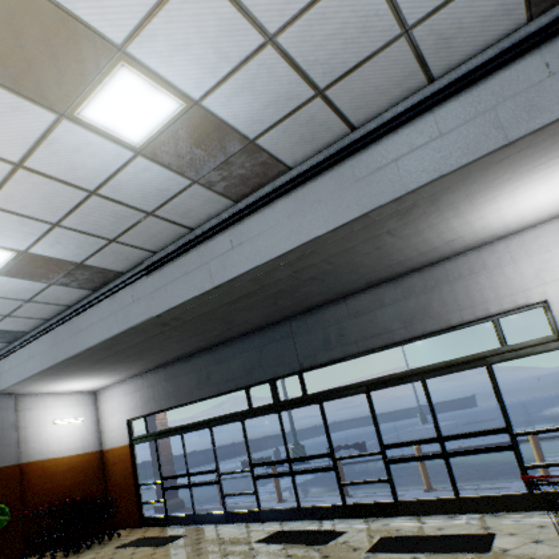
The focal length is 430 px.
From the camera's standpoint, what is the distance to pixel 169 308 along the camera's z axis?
663 centimetres

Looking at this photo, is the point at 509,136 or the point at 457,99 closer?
the point at 509,136

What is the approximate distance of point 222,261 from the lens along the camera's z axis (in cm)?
618

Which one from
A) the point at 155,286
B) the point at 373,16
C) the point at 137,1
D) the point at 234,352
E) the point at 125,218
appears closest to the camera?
the point at 137,1

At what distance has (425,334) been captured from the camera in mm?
7459

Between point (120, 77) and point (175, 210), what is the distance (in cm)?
228

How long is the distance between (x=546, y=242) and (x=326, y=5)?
4.91 meters

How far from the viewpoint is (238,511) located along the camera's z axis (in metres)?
8.83

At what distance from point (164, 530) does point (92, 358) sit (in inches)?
185

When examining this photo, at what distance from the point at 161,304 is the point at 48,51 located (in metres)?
3.97

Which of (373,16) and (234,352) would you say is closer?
(373,16)

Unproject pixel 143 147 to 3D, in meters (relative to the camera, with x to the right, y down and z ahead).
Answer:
(-1.49, -1.39, 4.67)

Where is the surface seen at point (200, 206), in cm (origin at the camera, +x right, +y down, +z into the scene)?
(-114, -97, 604)

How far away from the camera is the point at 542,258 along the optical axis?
681cm

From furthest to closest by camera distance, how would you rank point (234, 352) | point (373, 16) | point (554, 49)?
point (234, 352) → point (554, 49) → point (373, 16)

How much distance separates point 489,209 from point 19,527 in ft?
37.3

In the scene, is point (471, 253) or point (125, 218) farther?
point (471, 253)

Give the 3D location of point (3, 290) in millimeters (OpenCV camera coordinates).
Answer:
(-4760, 201, 6873)

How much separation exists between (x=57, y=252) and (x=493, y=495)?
7.58 meters

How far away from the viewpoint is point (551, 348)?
658cm

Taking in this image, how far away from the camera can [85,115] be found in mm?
4076

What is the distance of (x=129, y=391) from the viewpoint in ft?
37.0

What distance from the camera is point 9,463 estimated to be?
30.1 ft
